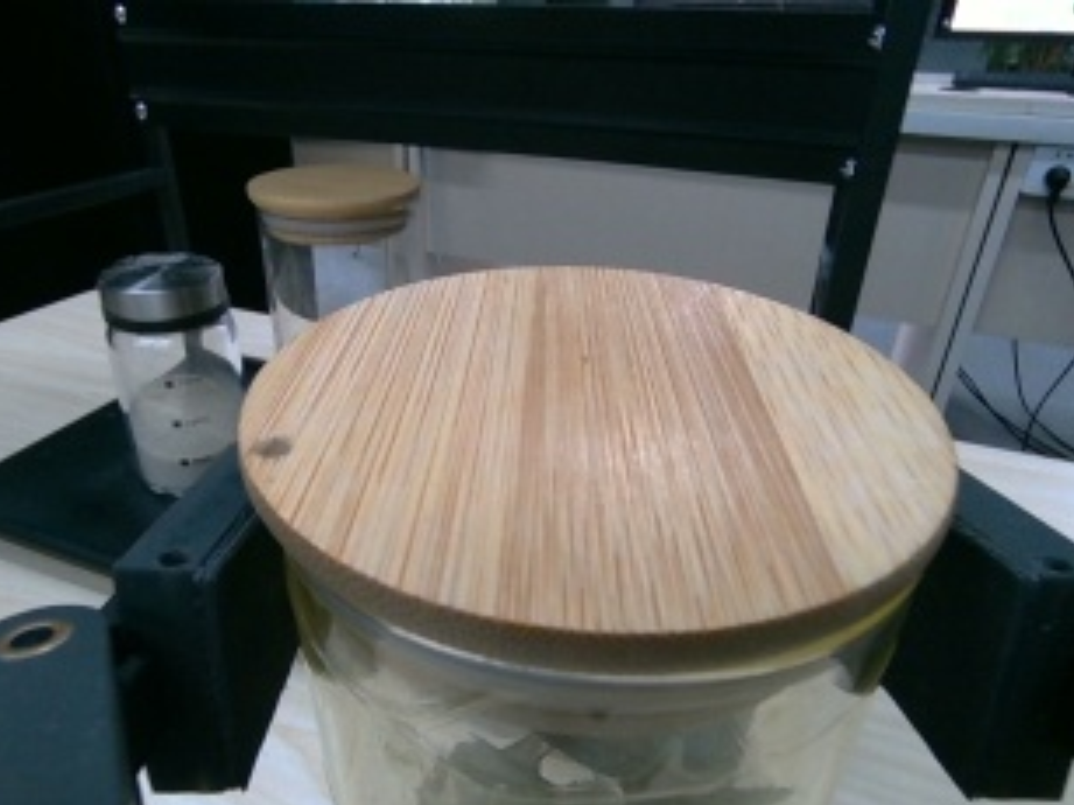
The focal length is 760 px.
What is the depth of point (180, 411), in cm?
35.6
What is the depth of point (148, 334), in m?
0.339
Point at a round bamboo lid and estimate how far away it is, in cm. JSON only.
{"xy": [327, 204], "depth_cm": 27.5}
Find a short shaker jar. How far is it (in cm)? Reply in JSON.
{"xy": [162, 292], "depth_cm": 33.2}
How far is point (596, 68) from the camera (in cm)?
34.3
